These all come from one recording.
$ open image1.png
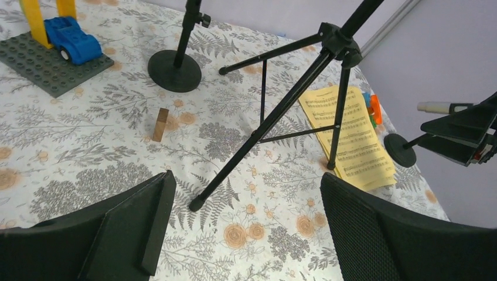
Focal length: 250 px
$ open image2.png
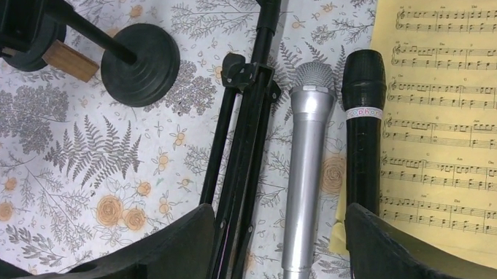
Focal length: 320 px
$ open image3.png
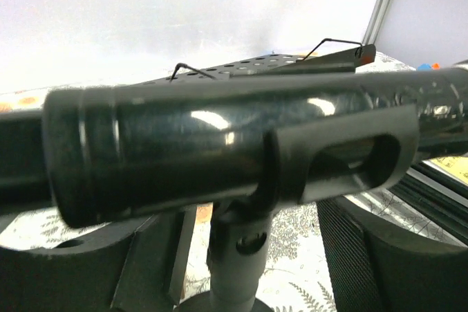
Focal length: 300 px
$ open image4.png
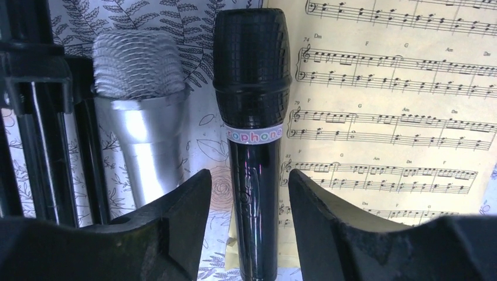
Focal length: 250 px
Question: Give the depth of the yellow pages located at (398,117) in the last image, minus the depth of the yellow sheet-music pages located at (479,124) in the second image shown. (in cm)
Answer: -12.3 centimetres.

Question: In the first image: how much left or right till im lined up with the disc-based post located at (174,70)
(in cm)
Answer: Left by 15.5 centimetres.

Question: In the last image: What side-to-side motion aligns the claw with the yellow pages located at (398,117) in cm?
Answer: Right by 11.2 centimetres.

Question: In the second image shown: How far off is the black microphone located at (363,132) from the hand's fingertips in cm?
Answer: Around 18.5 centimetres.

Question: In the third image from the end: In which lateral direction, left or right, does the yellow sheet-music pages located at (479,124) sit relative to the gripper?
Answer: Right.

